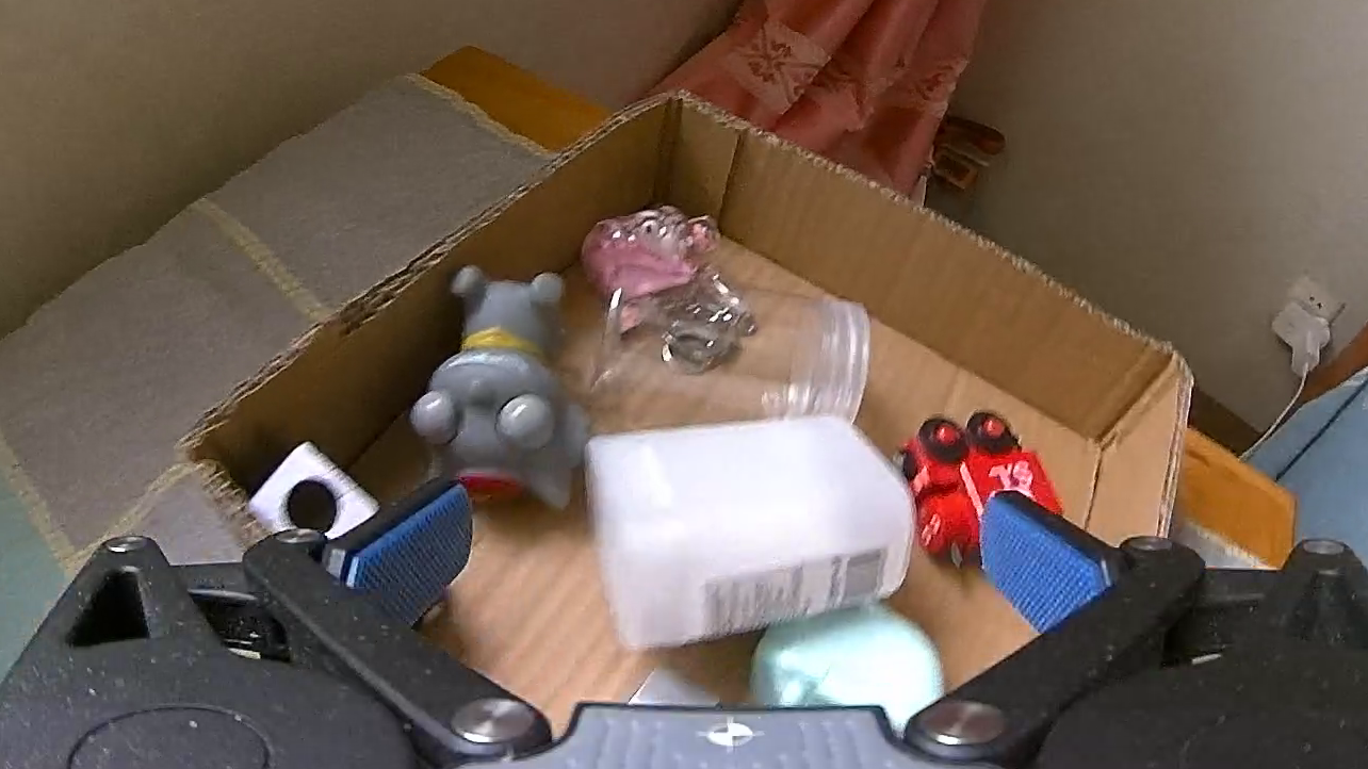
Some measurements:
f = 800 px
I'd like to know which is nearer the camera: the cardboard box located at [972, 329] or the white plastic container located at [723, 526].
the white plastic container
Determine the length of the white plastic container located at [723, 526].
9.0 centimeters
